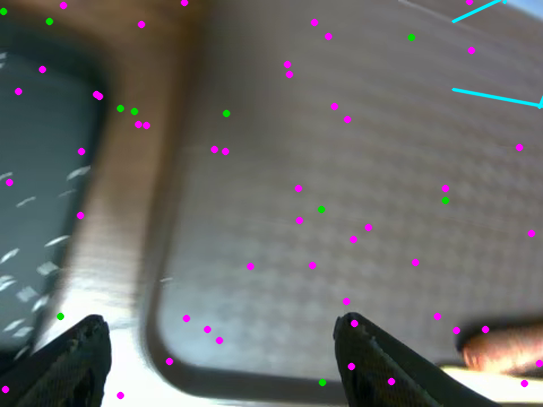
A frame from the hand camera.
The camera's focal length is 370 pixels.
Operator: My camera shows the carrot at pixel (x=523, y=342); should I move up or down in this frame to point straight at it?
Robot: Down
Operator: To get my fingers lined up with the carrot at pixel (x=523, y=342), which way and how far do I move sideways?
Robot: 8.8 inches right
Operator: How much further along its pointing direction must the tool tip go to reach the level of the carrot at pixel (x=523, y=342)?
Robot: 5.0 inches
